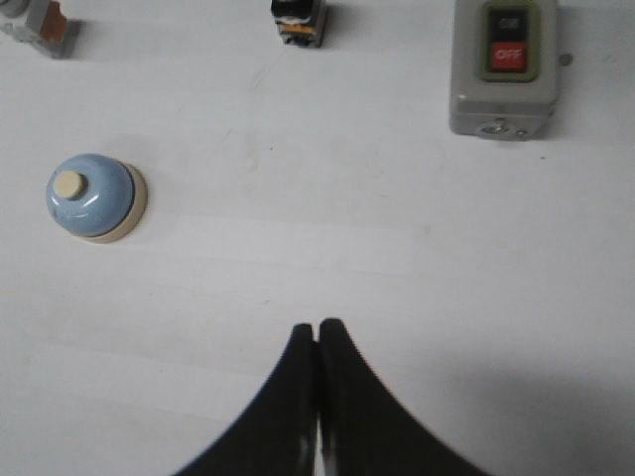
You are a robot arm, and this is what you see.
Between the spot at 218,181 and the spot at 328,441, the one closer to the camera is the spot at 328,441.
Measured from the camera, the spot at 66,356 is 0.330 metres away.
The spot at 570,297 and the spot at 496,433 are 0.090 metres apart.
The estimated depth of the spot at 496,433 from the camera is 0.279 metres.
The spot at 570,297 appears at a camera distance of 0.291 metres.
